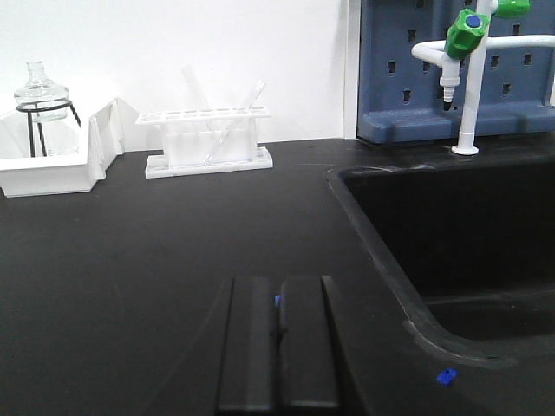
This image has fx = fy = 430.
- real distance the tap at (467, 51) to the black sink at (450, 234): 34.2 centimeters.
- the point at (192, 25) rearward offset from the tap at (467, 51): 25.8 centimeters.
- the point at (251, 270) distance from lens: 45.8 centimeters.
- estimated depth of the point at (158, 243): 52.1 centimeters.
